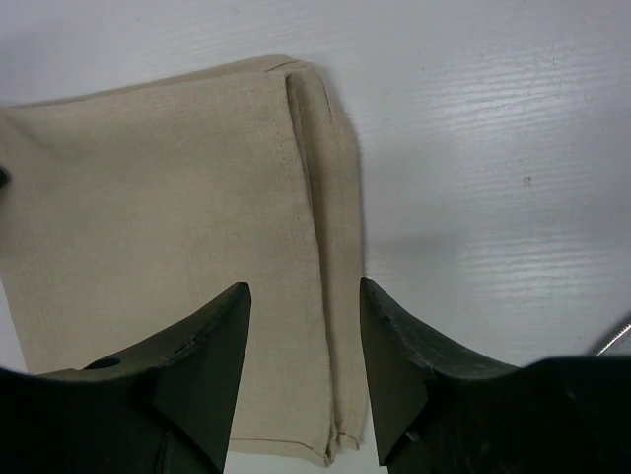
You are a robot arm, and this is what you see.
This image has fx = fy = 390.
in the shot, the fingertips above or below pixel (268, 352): above
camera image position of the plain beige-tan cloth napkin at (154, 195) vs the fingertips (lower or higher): higher
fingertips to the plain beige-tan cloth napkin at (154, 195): 145mm
